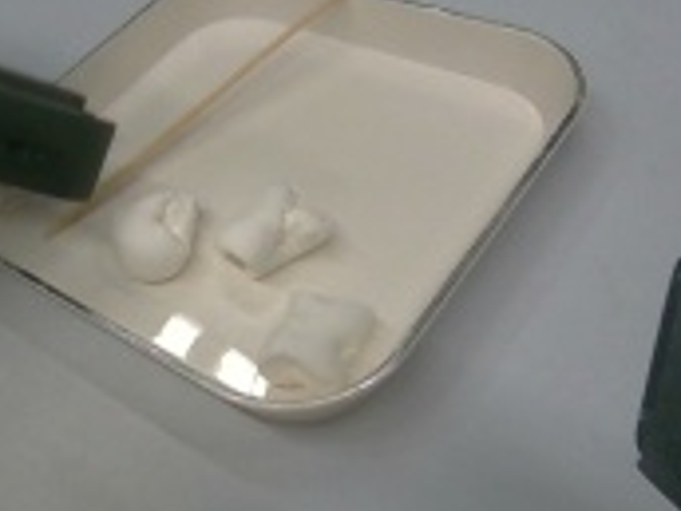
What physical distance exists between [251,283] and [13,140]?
0.245 feet

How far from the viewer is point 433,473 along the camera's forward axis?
20.0 centimetres

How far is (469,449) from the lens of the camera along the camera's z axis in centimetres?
20.3

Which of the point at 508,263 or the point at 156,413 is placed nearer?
the point at 156,413

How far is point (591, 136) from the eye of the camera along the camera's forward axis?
267 millimetres

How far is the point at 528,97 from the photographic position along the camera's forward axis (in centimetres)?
27.3

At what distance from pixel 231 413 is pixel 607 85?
0.156 m

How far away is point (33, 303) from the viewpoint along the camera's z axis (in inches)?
9.36

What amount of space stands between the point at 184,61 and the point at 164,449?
15.5 cm

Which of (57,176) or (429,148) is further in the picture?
(429,148)

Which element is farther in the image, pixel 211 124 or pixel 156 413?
pixel 211 124

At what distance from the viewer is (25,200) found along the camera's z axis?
26.4cm

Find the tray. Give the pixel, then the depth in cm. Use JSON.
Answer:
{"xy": [516, 120], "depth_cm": 27.0}

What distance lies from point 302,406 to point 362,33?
0.150 metres

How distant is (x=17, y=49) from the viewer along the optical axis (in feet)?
1.067

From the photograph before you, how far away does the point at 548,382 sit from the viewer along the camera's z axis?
0.214 meters

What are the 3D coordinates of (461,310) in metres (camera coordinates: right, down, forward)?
(0.029, 0.014, 0.229)

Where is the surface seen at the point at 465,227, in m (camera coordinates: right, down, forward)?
(0.032, -0.008, 0.244)
